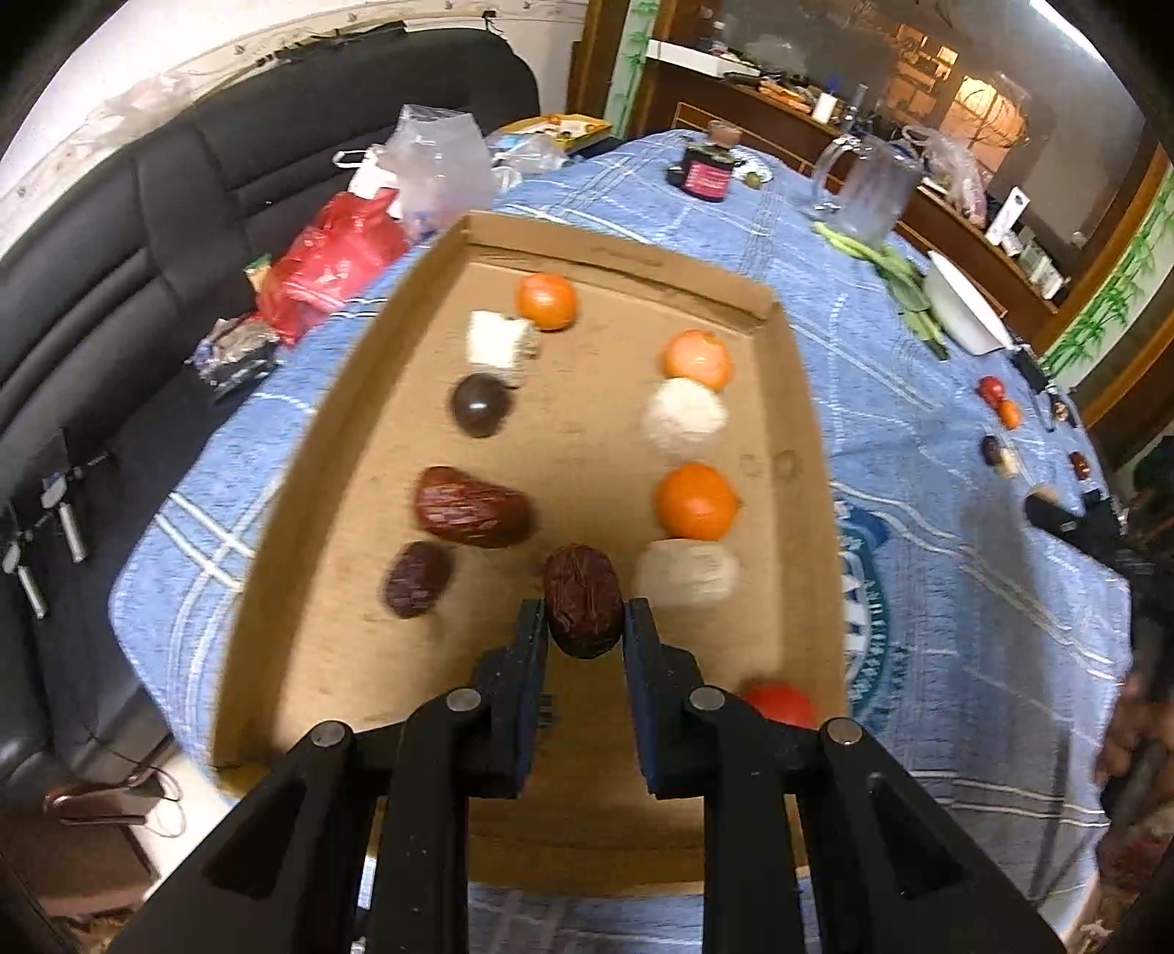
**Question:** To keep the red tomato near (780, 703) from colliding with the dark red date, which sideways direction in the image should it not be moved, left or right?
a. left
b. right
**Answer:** a. left

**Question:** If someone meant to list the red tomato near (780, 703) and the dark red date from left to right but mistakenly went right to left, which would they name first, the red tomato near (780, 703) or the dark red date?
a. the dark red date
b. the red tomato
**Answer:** b. the red tomato

